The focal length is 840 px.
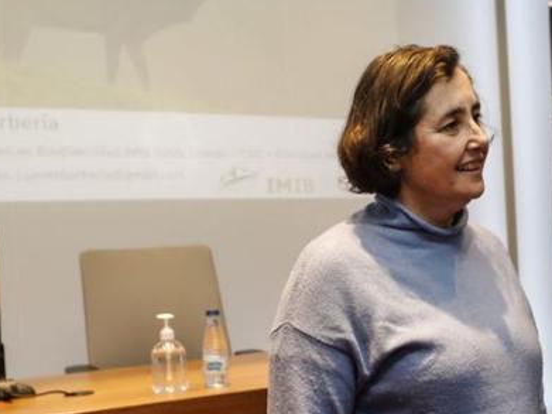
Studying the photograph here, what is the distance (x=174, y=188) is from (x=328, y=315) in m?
2.80

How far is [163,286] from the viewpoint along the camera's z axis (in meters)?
3.30

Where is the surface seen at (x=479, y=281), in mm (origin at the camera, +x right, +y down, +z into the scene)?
(303, 111, 1213)

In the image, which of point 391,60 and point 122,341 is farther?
point 122,341

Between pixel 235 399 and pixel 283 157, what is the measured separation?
79.1 inches

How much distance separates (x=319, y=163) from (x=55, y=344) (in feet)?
4.69

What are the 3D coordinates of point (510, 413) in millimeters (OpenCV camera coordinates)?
(328, 289, 1122)

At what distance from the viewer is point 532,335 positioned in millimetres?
1236

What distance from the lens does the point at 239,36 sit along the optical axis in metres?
3.98

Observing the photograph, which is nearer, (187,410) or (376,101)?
(376,101)

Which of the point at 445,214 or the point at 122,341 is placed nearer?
the point at 445,214

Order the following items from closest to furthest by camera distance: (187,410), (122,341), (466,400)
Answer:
1. (466,400)
2. (187,410)
3. (122,341)

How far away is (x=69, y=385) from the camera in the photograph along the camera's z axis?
2519 mm

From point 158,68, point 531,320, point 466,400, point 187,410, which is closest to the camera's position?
point 466,400

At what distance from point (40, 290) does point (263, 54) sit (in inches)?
56.3

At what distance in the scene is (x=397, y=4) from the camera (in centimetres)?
427

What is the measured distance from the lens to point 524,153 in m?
4.51

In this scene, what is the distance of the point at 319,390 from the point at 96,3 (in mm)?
3016

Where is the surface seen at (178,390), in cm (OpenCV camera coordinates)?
(-24, 48, 223)

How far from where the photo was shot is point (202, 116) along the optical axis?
389 centimetres

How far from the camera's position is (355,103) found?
50.9 inches

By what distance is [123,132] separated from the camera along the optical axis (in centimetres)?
377

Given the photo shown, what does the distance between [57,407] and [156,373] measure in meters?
0.28
